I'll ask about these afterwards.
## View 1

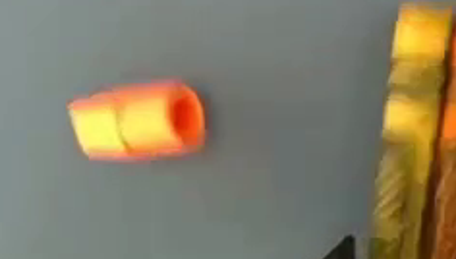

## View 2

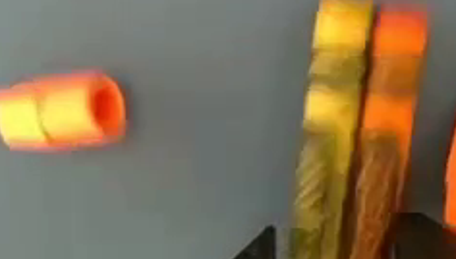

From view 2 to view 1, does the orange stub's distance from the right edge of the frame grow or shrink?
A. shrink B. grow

A.

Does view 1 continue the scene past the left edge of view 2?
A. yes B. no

A.

